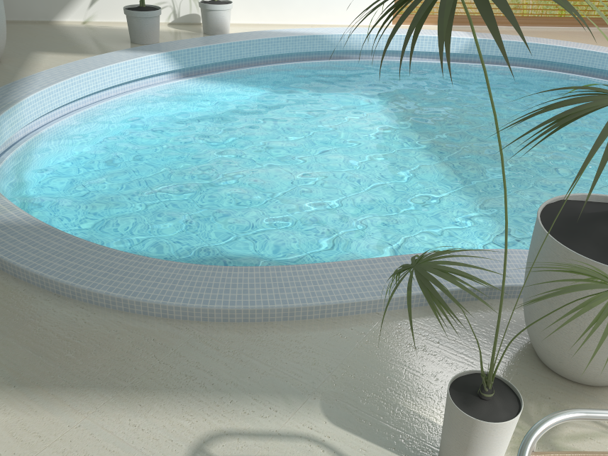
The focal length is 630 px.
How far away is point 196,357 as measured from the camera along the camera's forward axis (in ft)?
8.70

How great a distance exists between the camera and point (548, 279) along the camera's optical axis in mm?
2421

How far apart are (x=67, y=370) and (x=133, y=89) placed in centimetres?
458

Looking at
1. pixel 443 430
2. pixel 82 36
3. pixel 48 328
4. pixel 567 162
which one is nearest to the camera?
pixel 443 430

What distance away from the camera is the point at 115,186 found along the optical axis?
15.0 feet

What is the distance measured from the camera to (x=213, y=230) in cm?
410

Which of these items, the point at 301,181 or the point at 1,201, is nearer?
the point at 1,201

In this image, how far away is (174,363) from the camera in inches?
103

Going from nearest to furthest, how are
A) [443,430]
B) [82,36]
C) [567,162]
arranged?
[443,430] → [567,162] → [82,36]

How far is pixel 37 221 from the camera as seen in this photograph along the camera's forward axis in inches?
135

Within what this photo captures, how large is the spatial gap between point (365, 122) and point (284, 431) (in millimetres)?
4193

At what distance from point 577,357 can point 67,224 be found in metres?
3.12

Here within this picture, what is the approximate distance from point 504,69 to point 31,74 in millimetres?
5593

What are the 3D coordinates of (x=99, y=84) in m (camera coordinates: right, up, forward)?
(-1.94, 1.36, 6.04)

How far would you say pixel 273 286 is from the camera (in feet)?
9.80

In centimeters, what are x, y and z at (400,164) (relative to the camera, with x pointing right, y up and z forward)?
(80, 52, 520)

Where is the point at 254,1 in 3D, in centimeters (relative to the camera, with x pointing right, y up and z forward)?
(-64, 293, 821)

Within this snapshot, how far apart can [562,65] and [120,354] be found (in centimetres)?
732

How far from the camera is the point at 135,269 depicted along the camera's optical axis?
3065mm

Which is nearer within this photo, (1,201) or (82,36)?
(1,201)

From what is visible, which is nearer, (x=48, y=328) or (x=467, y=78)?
(x=48, y=328)

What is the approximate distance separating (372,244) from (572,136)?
3073mm

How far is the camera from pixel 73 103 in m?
5.93
